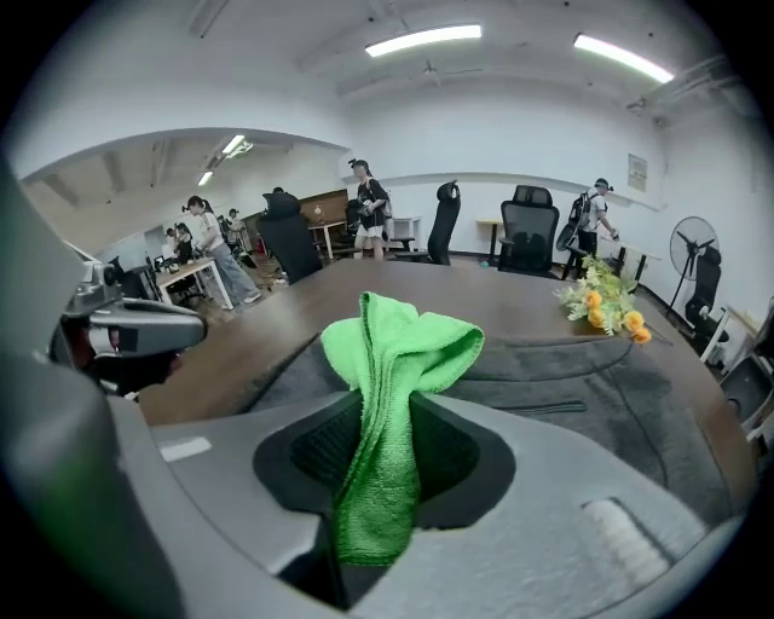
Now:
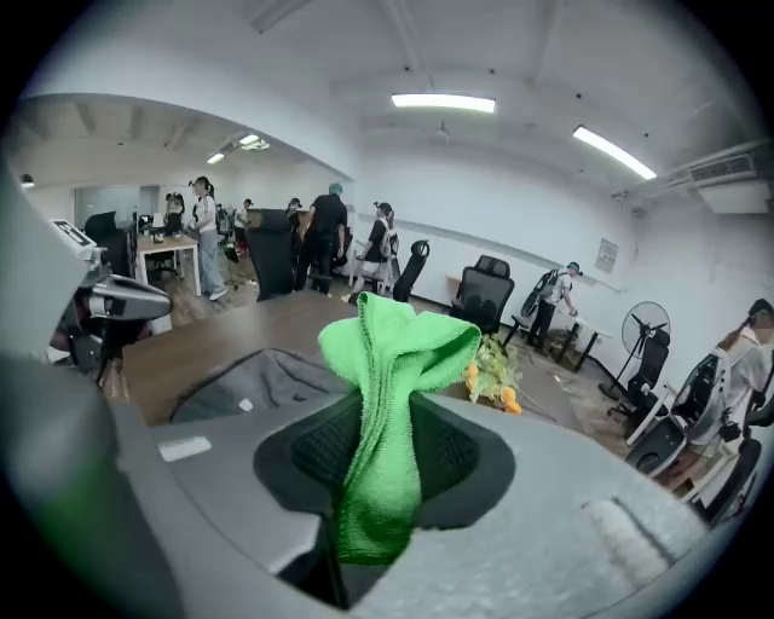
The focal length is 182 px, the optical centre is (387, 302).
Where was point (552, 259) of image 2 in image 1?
[577, 182]
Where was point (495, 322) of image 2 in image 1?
[545, 260]
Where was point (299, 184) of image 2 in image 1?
[296, 172]
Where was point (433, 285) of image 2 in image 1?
[466, 234]
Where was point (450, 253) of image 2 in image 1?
[474, 195]
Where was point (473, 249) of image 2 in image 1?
[494, 186]
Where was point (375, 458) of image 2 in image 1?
moved
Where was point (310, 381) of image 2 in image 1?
hidden
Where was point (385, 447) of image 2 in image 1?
moved
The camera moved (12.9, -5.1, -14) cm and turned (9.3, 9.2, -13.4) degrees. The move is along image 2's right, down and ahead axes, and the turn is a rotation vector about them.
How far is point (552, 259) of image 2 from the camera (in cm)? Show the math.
In image 1: (577, 182)
Lens distortion: too large to triangulate
Estimated depth: about 242.6 cm
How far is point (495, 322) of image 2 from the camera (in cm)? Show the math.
In image 1: (545, 260)
Lens distortion: too large to triangulate
Estimated depth: about 158.6 cm
